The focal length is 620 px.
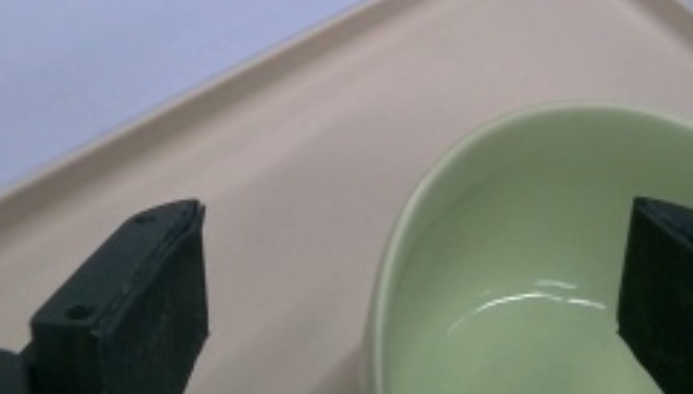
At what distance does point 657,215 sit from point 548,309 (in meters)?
0.084

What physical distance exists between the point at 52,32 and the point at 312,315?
4.67 inches

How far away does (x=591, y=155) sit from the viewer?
143 millimetres

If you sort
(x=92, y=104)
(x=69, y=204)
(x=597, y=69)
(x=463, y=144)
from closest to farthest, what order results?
1. (x=463, y=144)
2. (x=69, y=204)
3. (x=92, y=104)
4. (x=597, y=69)

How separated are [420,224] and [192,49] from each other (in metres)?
0.115

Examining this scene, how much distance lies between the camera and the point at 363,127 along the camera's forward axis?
19.8cm

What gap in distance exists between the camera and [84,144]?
17.3cm

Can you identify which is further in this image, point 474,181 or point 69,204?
point 69,204

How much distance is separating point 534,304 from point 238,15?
0.442 ft

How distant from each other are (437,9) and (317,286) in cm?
12.6

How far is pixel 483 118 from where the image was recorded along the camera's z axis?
0.213m

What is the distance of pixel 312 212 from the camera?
177 millimetres

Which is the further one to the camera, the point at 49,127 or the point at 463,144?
the point at 49,127

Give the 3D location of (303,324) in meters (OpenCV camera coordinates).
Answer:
(-0.011, 0.033, 0.160)

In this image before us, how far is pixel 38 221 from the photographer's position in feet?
0.503

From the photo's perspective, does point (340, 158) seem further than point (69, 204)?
Yes

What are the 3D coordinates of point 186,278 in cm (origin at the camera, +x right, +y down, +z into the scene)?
(-2.4, 1.2, 9.2)

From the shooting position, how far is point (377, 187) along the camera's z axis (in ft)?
0.615

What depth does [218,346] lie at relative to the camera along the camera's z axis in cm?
15.1

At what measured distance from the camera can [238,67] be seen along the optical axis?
0.184 m

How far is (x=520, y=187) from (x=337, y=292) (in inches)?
2.18

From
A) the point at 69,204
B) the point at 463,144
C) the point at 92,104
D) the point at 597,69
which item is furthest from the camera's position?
the point at 597,69

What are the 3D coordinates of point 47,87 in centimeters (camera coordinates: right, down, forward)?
(-8.7, -3.2, 18.0)
